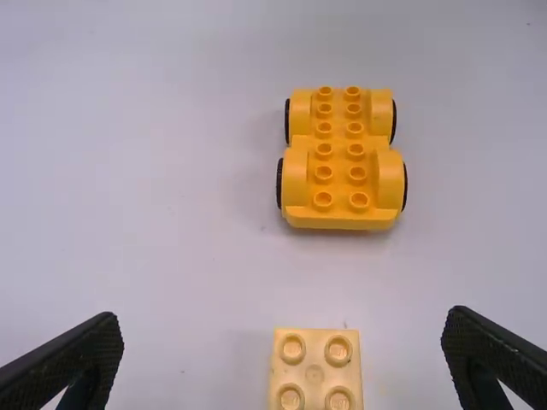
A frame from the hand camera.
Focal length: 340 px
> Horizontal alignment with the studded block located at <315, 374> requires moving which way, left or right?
right
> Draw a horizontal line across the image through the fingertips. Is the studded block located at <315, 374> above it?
no
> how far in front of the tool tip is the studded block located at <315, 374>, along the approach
0.6 centimeters
